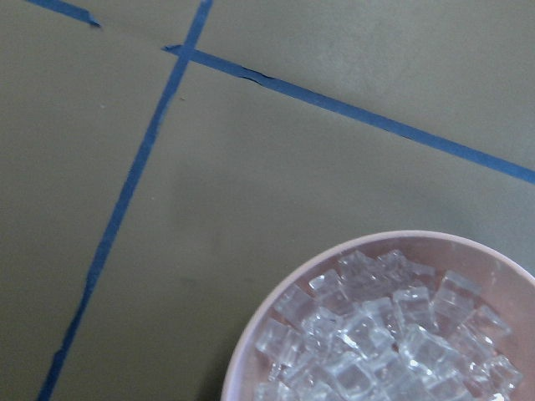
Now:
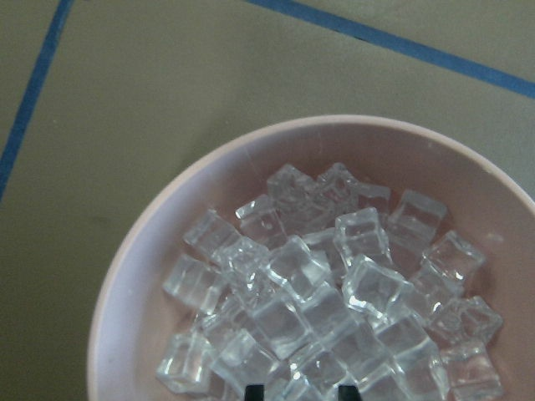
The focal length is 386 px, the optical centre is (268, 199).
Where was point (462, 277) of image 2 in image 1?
[492, 342]
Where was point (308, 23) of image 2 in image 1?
[360, 122]
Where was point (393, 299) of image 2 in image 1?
[439, 360]
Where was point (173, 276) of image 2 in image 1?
[262, 336]
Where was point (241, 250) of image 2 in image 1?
[319, 317]
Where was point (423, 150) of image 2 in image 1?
[467, 252]
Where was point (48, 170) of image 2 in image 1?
[146, 239]
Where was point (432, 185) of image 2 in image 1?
[470, 271]
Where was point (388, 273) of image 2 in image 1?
[436, 340]
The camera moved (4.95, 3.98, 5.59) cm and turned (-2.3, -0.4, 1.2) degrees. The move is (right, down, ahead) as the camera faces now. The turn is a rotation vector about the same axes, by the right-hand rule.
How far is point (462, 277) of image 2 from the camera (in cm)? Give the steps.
Match in image 1: (492, 342)
Lens distortion: small
With the camera's turn undone = (492, 342) rotated by (2.3, 0.4, -1.2) degrees = (495, 320)
Parallax in y = 320 - 277 = 43 px
Pixels from centre = 320 - 199 = 121 px
Depth = (focal length × move down - pixels from centre × move ahead) / parallax = (386 × 3.98 - 121 × 5.59) / 43 = (1536.28 - 676.39) / 43 = 859.89 / 43 = 20.0 cm
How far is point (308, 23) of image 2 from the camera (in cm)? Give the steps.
Match in image 1: (360, 122)
Lens distortion: small
With the camera's turn undone = (360, 122) rotated by (2.3, 0.4, -1.2) degrees = (362, 104)
Parallax in y = 104 - 23 = 81 px
Pixels from centre = 104 - 199 = -95 px
Depth = (focal length × move down - pixels from centre × move ahead) / parallax = (386 × 3.98 - (-95) × 5.59) / 81 = (1536.28 - (-531.05)) / 81 = 2067.33 / 81 = 25.5 cm
